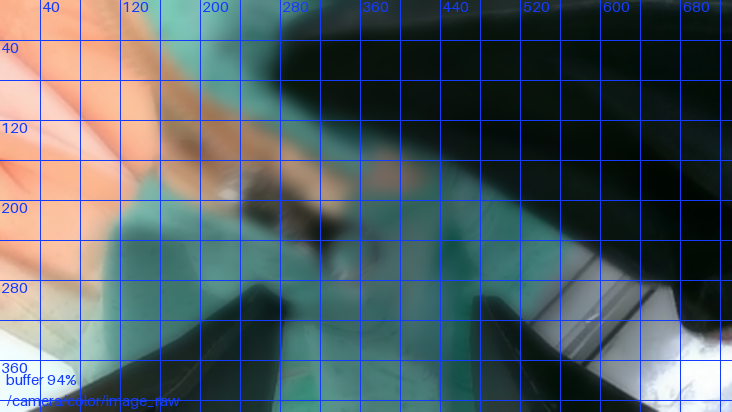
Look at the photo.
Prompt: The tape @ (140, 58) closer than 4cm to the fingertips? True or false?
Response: False.

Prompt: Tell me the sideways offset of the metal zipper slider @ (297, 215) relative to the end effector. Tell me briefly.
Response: Looks like 1.0cm left.

